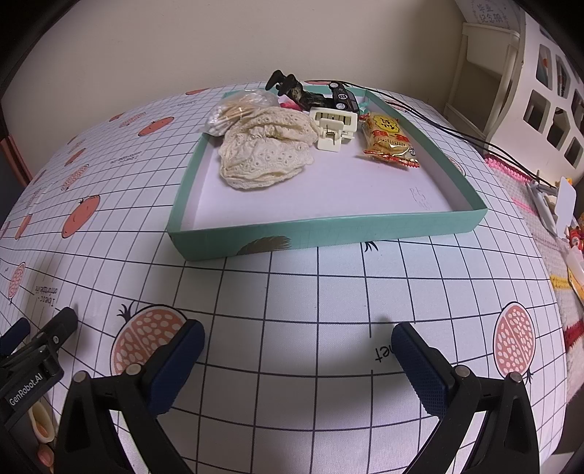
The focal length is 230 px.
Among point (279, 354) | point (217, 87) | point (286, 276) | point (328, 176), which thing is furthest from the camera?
point (217, 87)

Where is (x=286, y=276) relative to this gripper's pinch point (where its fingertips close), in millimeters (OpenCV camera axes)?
(-7, -25, 3)

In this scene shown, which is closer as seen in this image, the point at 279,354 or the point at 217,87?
the point at 279,354

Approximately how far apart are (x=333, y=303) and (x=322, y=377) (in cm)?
4.2

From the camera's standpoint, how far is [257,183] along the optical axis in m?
0.157

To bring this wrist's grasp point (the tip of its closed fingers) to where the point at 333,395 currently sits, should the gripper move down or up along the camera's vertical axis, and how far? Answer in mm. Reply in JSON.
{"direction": "down", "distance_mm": 33}

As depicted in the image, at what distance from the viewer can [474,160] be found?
23.6cm

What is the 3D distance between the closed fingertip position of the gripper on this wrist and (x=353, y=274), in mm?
43

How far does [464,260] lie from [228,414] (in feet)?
0.619

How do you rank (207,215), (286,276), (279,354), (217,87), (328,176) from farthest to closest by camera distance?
(217,87) > (328,176) > (207,215) > (286,276) > (279,354)

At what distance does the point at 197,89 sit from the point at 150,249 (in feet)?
1.778

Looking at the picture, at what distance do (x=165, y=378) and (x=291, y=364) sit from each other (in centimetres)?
6.2

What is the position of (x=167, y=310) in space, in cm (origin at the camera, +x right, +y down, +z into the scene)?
(-7.9, 3.3, 11.9)

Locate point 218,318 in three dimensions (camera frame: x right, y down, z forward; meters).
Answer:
(-0.043, 0.035, 0.117)

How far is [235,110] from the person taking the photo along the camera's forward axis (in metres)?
0.177

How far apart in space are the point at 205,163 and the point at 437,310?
8.78 inches

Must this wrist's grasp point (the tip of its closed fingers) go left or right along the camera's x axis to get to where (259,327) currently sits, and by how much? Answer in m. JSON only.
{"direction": "left", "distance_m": 0.021}

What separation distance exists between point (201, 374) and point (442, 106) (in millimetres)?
732

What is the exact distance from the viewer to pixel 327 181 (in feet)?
0.587

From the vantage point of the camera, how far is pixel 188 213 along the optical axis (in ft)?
0.480

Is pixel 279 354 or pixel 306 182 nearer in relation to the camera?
pixel 279 354

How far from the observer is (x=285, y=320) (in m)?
0.118

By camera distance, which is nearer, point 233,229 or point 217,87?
point 233,229

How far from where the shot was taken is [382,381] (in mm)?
98

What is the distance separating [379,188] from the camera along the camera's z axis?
6.92 inches

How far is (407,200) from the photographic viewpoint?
169mm

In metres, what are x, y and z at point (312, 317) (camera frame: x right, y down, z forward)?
(0.009, 0.033, 0.119)
